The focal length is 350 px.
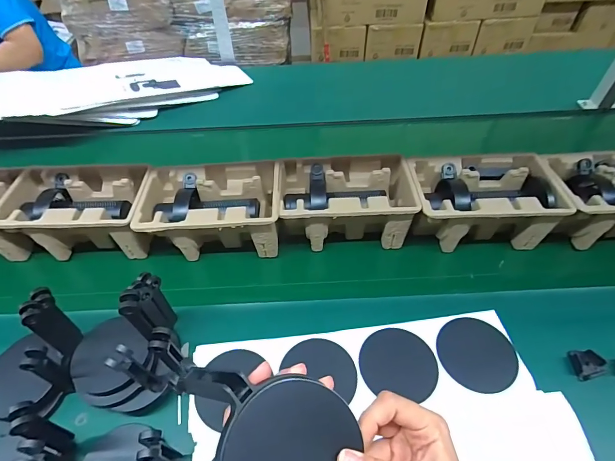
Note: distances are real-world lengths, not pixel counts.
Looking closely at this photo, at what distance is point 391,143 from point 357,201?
1.543m

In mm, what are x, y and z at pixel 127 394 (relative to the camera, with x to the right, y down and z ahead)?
(-220, 200, 427)

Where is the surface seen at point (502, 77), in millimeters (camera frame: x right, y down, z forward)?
(636, -503, 1174)

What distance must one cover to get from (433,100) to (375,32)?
1.775 ft

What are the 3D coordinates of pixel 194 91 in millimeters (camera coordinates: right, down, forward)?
(-315, -385, 972)

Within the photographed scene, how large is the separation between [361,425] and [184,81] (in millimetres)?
1018

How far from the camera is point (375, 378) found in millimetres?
423

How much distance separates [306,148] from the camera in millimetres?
1718

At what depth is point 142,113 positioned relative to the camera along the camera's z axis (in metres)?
0.930

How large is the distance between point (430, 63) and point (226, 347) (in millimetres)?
1347

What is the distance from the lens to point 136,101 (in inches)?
35.76

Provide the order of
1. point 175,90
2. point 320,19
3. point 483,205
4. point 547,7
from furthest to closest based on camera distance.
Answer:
point 547,7, point 320,19, point 175,90, point 483,205

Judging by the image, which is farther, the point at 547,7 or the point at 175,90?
the point at 547,7

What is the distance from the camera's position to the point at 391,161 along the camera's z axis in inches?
25.20

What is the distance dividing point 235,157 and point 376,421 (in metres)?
1.122

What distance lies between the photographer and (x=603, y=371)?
1.555 ft

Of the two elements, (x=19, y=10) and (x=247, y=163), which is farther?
(x=19, y=10)

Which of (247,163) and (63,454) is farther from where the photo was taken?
(247,163)

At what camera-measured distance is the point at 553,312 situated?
25.57 inches

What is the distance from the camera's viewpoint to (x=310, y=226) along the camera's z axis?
22.83 inches

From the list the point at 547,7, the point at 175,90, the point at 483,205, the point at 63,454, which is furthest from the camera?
the point at 547,7

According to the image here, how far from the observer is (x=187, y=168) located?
24.49 inches

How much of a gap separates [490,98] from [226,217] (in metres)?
1.118
